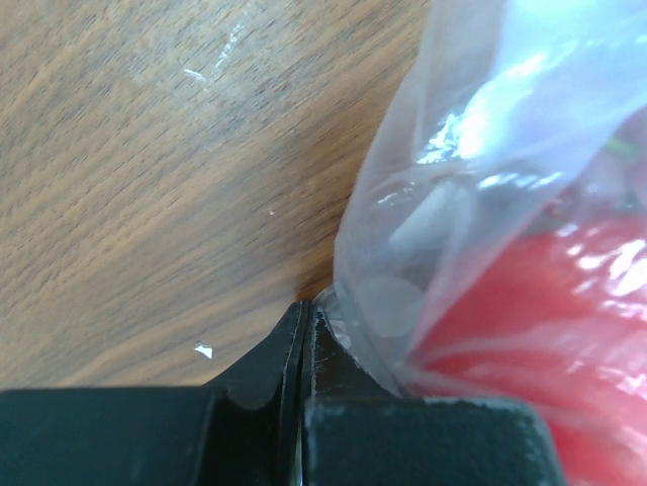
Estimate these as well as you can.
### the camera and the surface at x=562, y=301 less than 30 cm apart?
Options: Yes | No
Yes

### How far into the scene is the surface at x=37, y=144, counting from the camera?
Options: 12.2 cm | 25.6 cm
12.2 cm

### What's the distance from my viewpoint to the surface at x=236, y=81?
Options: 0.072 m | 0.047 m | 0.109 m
0.109 m

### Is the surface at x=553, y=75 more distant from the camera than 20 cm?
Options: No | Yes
No

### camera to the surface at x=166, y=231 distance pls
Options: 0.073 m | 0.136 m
0.136 m

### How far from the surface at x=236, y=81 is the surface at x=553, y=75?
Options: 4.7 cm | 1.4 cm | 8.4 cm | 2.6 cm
8.4 cm

